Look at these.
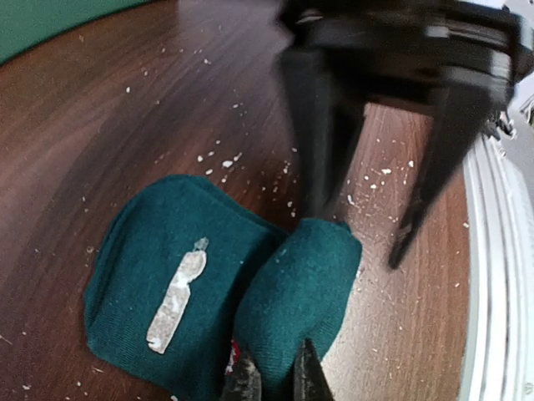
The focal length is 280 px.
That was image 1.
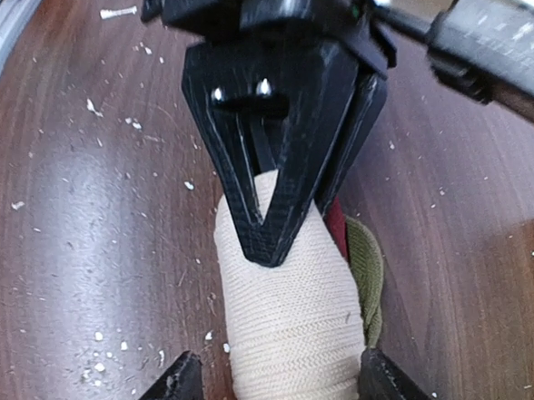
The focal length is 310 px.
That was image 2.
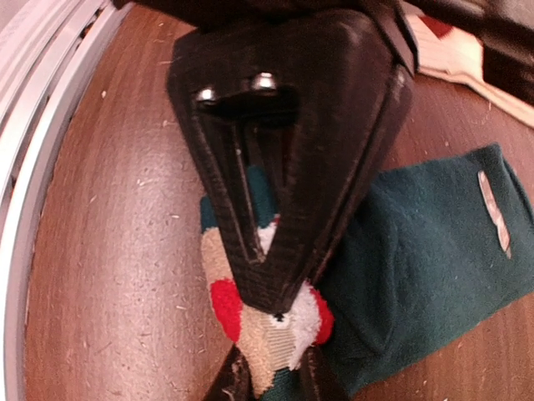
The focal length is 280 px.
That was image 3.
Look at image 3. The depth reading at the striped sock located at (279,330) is 0.08 meters.
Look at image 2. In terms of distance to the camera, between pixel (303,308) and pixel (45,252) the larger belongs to pixel (45,252).
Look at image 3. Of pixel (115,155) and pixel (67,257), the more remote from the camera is pixel (115,155).
